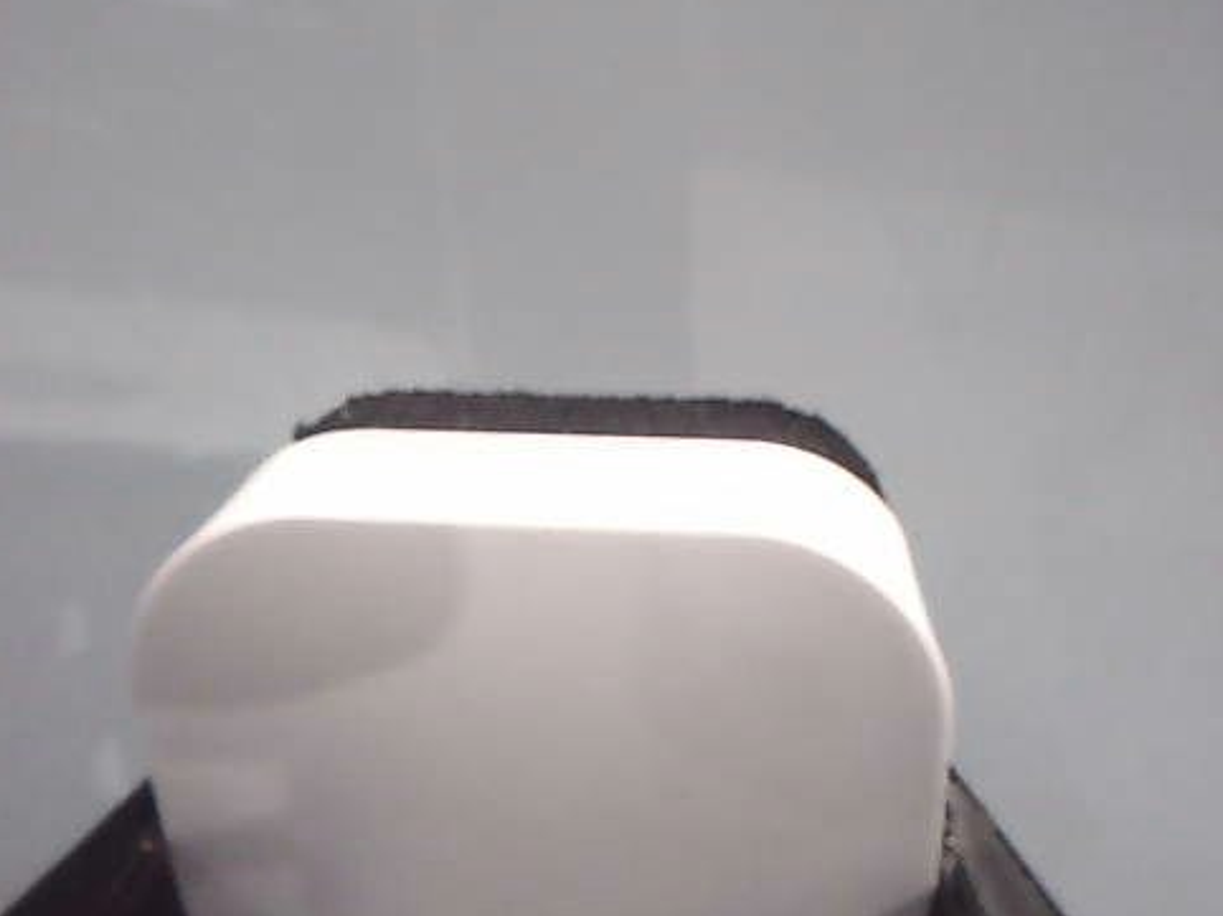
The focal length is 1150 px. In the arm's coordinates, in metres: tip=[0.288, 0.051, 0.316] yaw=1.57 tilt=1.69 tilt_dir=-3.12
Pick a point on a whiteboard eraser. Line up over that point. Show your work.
Whiteboard eraser: pixel (546, 709)
Spot straight below the gripper: (566, 798)
Error right in the image: about -0.003 m
Error up in the image: about -0.006 m (measured in the arm's xy plane; from this camera angle, the point appears above the landing spot)
Image right, in the arm's axes = (cos(yaw), sin(yaw)) = (cos(1.57), sin(1.57)) = (0.001, 1.000)
Image up, in the arm's axes = (-sin(yaw), cos(yaw)) = (-1.000, 0.001)
Move = error right * image right + error up * image up = -0.003 * (0.001, 1.000) + (-0.006) * (-1.000, 0.001) = (0.006, -0.003) m
Goal = tip + move = (0.288, 0.051) + (0.006, -0.003) = (0.294, 0.048) m
Distance to move = sqrt(0.006^2 + (-0.003)^2) = 0.007 m
Lined up before moving (within 0.02 m)? 0.007 < 0.02, so yes
